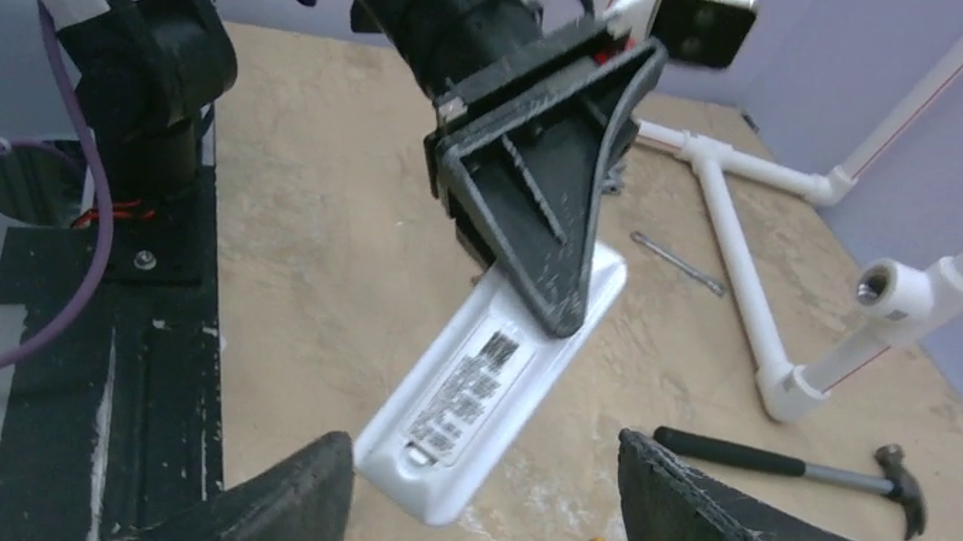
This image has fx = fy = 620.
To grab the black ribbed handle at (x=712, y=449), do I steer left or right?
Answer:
right
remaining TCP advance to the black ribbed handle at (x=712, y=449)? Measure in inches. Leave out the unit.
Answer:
6.8
